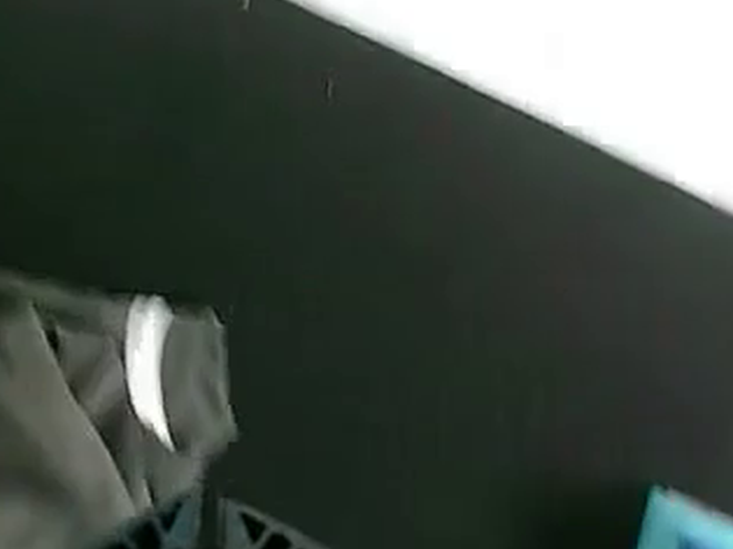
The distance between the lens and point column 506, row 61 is 52cm.
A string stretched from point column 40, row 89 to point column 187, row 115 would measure 7cm.
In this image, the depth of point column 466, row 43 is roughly 53cm.
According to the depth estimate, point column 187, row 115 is 48cm from the camera.
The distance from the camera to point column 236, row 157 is 47cm.
